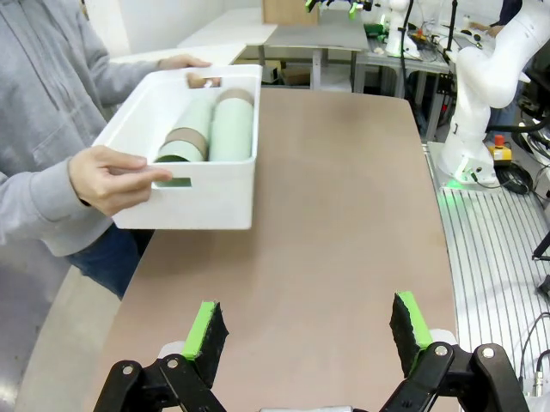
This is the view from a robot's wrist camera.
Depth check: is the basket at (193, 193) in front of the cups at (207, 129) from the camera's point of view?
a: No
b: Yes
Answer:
b
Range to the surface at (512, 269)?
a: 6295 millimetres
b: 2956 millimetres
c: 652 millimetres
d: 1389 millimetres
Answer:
c
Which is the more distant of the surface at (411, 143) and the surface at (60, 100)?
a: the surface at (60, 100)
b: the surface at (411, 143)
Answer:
b
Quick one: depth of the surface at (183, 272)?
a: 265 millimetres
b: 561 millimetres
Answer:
b
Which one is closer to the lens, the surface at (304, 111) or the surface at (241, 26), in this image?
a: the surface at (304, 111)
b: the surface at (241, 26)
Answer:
a
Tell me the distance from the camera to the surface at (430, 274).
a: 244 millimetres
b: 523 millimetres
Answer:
b
